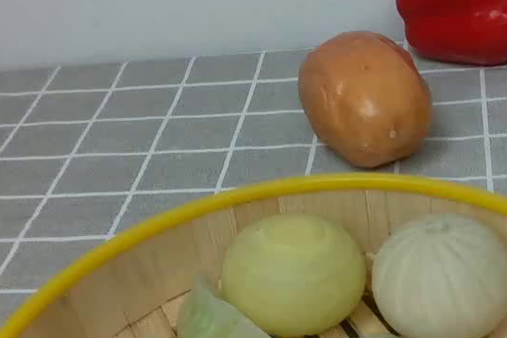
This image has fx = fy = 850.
### Which way should I slide the picture under the crop box to centre the potato, left or right?
[a] left
[b] right
a

### Would you be wrong to say the potato is in neither the centre nor the left of the picture?
[a] no
[b] yes
a

